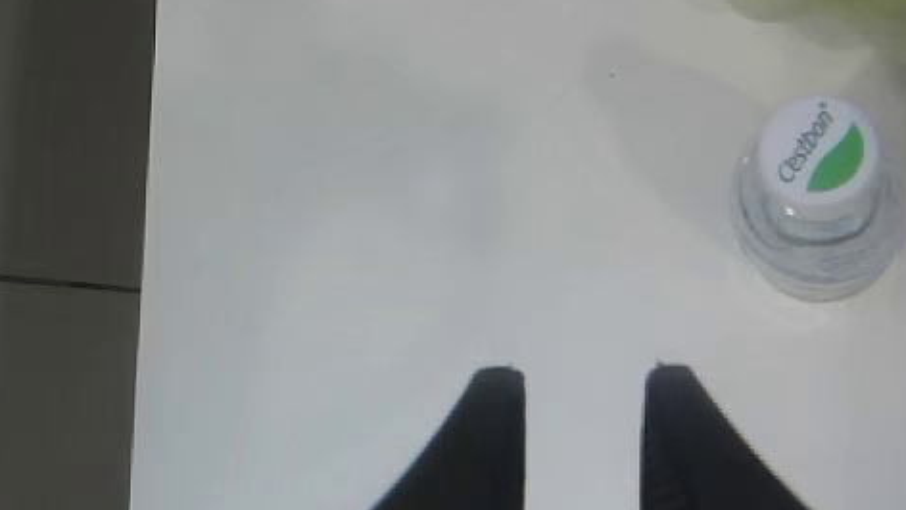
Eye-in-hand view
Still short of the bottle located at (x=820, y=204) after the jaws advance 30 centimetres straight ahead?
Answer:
no
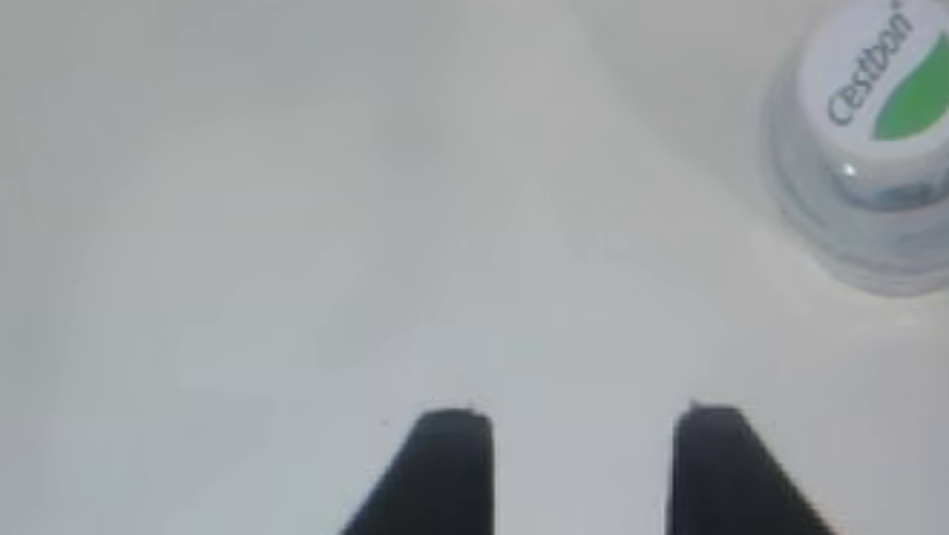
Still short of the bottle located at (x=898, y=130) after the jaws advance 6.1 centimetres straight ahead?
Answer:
yes
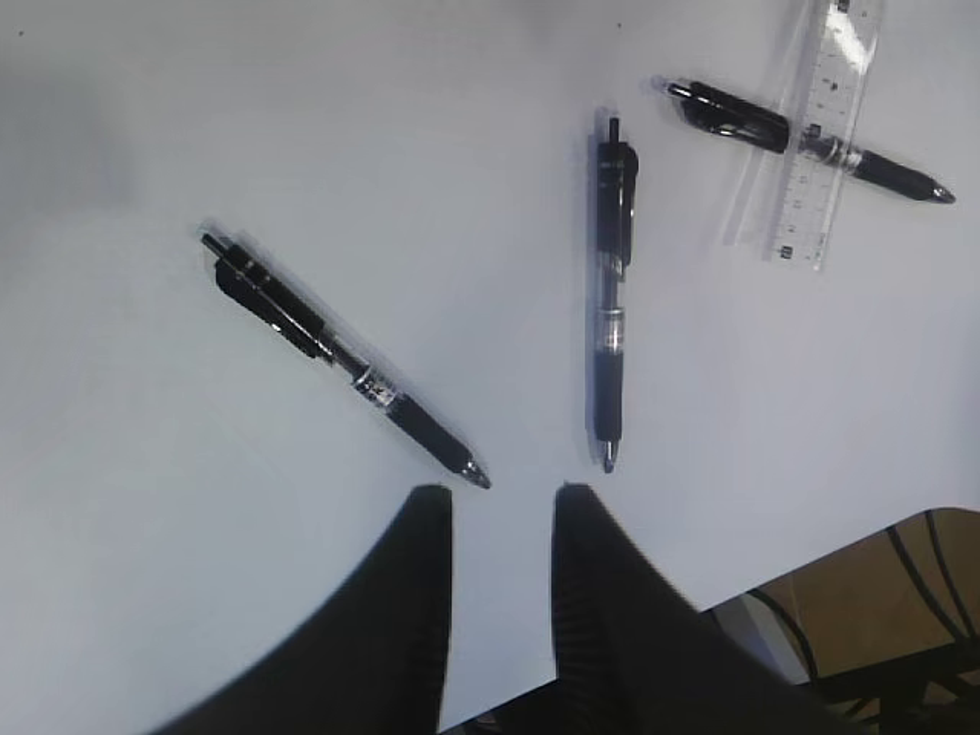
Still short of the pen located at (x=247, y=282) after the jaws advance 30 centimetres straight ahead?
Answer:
no
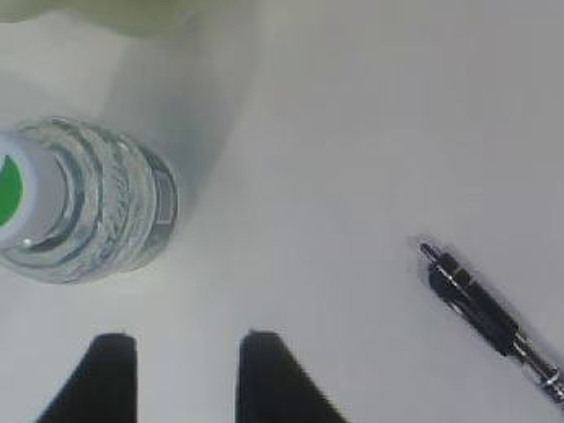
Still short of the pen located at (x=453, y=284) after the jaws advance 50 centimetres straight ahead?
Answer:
no
